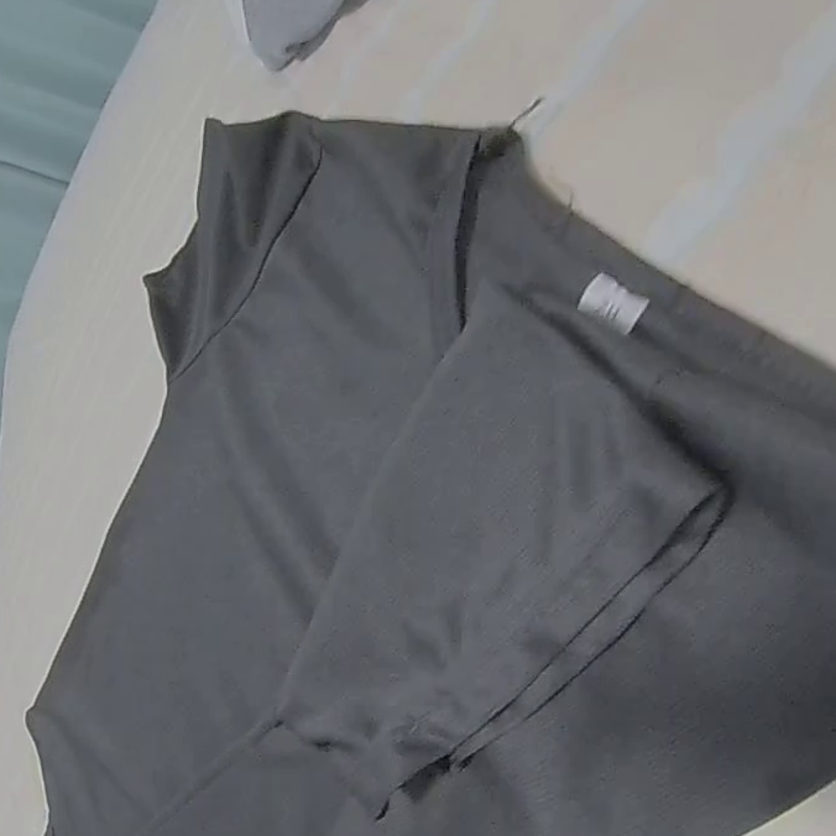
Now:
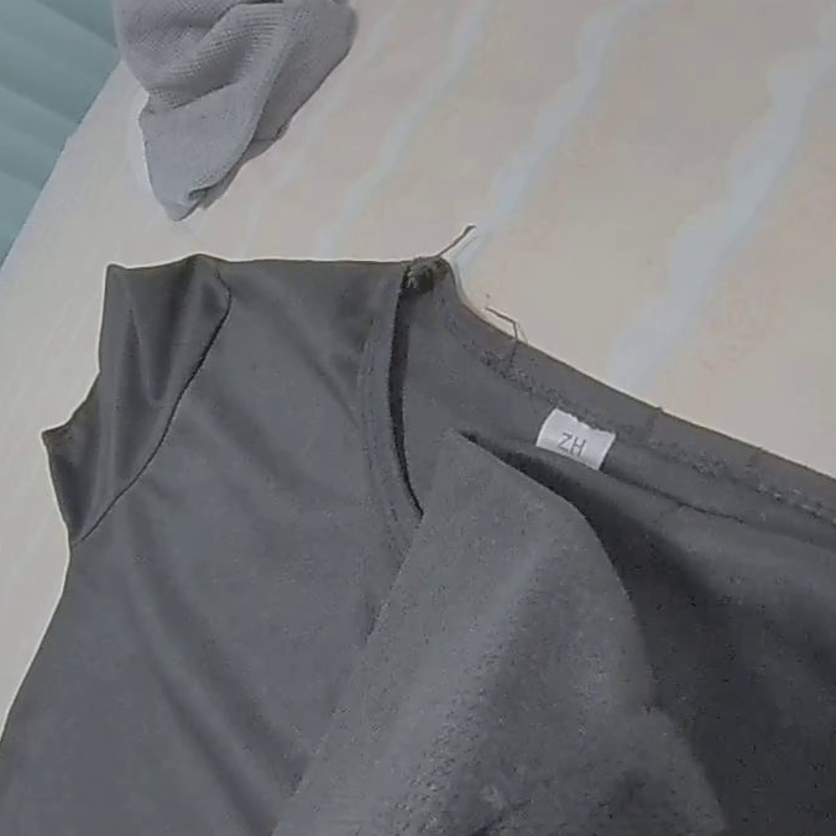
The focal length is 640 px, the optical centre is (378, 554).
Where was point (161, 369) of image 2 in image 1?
[255, 218]
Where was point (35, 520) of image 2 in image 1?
[136, 356]
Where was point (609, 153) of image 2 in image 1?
[677, 35]
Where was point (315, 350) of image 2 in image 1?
[394, 208]
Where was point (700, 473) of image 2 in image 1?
[713, 344]
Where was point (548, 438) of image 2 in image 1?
[589, 302]
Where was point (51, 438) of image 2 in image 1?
[151, 281]
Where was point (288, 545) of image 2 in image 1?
[359, 385]
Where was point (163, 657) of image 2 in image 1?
[247, 481]
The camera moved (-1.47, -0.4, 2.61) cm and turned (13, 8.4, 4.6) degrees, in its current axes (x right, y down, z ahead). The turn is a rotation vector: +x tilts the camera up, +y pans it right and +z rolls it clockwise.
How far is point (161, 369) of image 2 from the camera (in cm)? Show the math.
Same point in image 1: (255, 218)
Lens distortion: too large to triangulate
Estimated depth ≈ 30.3 cm
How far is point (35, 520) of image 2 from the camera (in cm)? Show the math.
Same point in image 1: (136, 356)
Lens distortion: too large to triangulate
Estimated depth ≈ 43.4 cm
